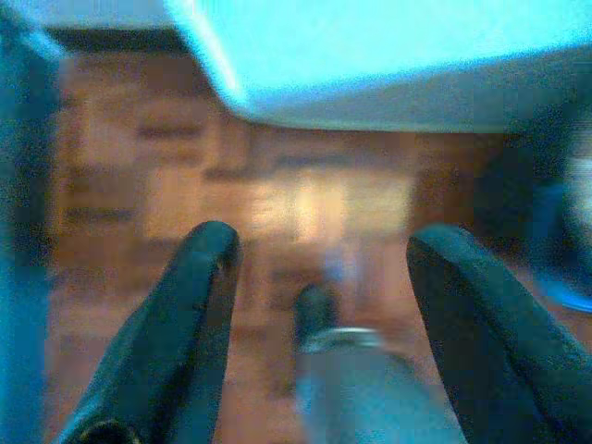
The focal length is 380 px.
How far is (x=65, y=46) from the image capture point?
66.6cm

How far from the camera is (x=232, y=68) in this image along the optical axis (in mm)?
494

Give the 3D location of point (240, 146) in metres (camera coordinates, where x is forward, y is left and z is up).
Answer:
(0.646, 0.100, 0.137)

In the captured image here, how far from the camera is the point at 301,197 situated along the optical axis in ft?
2.12

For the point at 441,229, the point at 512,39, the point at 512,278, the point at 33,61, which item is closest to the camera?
the point at 512,278

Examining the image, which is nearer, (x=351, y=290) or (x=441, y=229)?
(x=441, y=229)

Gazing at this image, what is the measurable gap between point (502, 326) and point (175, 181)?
643mm

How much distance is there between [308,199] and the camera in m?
0.65

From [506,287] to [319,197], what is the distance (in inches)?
22.88

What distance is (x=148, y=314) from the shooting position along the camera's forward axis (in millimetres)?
63

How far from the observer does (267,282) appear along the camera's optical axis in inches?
25.34

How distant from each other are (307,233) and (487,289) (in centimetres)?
57.7

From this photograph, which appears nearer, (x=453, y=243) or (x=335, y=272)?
(x=453, y=243)

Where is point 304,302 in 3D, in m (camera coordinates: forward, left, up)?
(0.614, -0.009, -0.125)

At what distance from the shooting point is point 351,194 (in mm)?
647

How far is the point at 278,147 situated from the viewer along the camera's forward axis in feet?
2.12

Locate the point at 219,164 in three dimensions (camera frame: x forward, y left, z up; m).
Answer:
(0.647, 0.137, 0.107)

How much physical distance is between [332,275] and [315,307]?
0.232 ft

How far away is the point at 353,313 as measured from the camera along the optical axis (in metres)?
0.64

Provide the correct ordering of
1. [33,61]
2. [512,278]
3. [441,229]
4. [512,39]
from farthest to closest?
1. [33,61]
2. [512,39]
3. [441,229]
4. [512,278]

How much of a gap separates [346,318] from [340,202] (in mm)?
199

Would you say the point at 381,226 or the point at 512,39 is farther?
the point at 381,226

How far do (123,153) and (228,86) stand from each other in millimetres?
252
